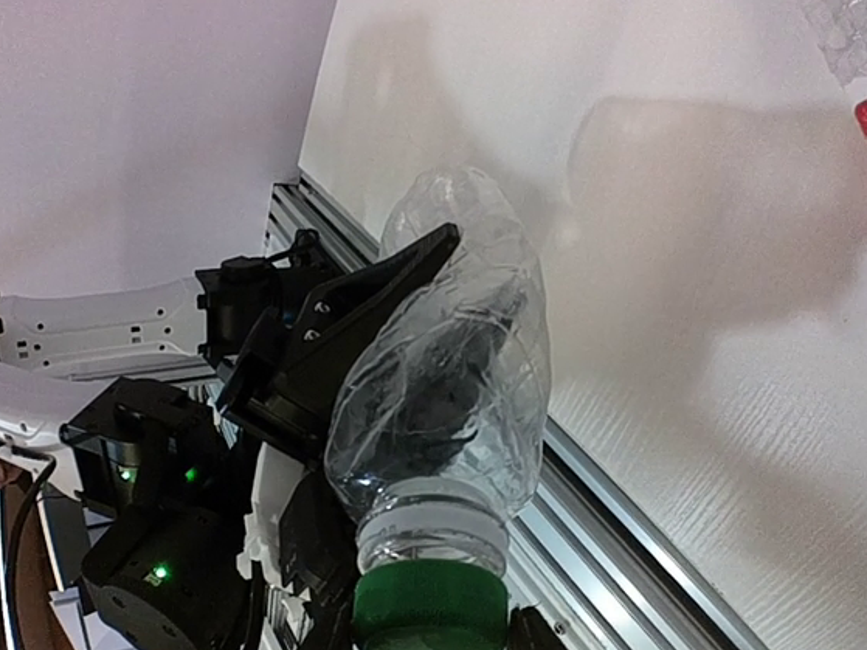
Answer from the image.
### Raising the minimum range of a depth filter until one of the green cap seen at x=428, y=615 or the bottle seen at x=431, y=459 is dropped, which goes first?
The green cap

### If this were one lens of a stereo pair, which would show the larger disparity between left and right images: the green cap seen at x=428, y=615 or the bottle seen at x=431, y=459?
The green cap

